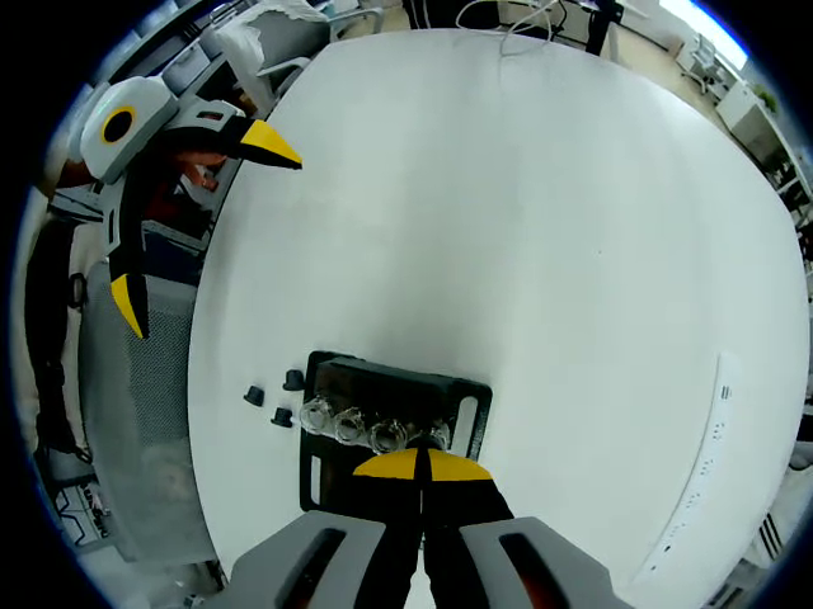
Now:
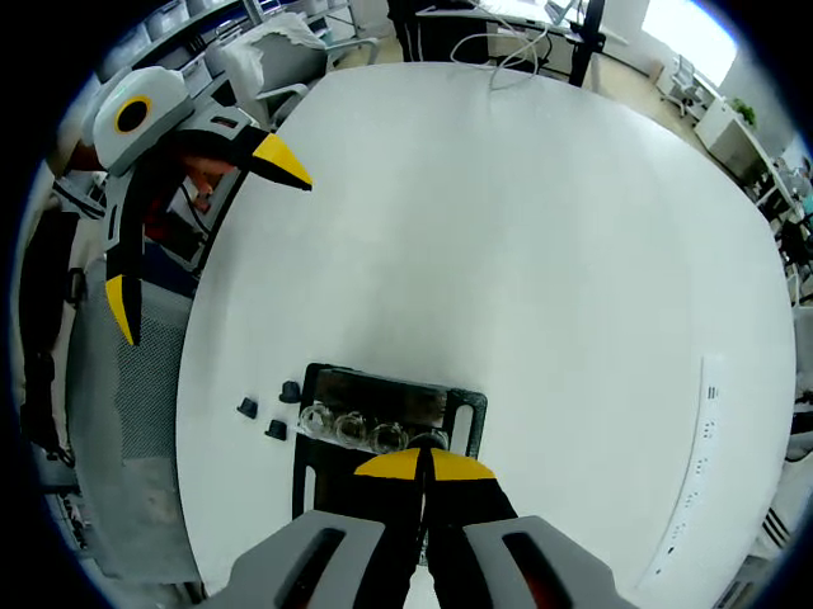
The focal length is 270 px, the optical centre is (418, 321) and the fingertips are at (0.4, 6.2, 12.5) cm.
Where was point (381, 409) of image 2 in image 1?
[382, 403]
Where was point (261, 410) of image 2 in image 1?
[267, 398]
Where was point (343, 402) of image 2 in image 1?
[344, 397]
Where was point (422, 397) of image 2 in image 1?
[423, 393]
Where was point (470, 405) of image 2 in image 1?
[475, 397]
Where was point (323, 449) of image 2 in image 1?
[326, 442]
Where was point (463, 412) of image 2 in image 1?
[467, 404]
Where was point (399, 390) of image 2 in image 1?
[399, 385]
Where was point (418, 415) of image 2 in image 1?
[419, 409]
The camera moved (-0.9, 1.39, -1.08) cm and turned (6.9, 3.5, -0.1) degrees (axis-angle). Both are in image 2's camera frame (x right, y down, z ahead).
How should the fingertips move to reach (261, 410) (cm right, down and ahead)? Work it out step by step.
Same point in image 1: (267, 398)
Lens distortion: too large to triangulate
Estimated depth ~ 19.6 cm
Right of the camera ~ -13.7 cm
Down from the camera ~ 7.8 cm
From the fingertips = (right, down, depth) - fingertips = (-13.7, 7.8, 19.6) - (0.4, 6.2, 12.5) = (-14.1, 1.6, 7.1) cm
If I closed now, would that point be between the fingertips? no
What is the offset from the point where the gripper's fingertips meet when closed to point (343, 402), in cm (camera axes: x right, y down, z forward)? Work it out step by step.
Same point in image 1: (344, 397)
Lens distortion: small
With the camera's turn undone = (344, 397) rotated by (-6.9, -3.5, 0.1) degrees = (322, 435)
Disparity in y = 435 - 402 = 33 px
Pixels from centre = 435 - 321 = 114 px
Depth = (focal length * move down - pixels from centre * move ahead) / disparity = (270 * 1.39 - 114 * (-1.08)) / 33 = (375.3 - (-123.12)) / 33 = 498.42 / 33 = 15.1 cm
Right of the camera ~ -4.5 cm
Down from the camera ~ 4.8 cm
From the fingertips = (right, down, depth) - fingertips = (-4.5, 4.8, 15.1) - (0.4, 6.2, 12.5) = (-4.9, -1.4, 2.6) cm
If I closed now, would that point be between the fingertips? no
